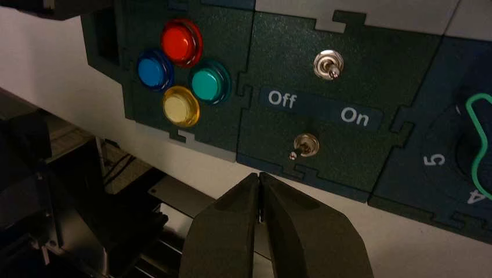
The bottom switch seen at (x=306, y=146) and the top switch seen at (x=330, y=65): distance?
Close to 5.4 cm.
Which is nearer to the camera, would you say: the top switch seen at (x=330, y=65) or the bottom switch seen at (x=306, y=146)?
The top switch, it seems.
gripper aperture needed for the bottom switch seen at (x=306, y=146)?
About 1.8 cm, judging by the image.
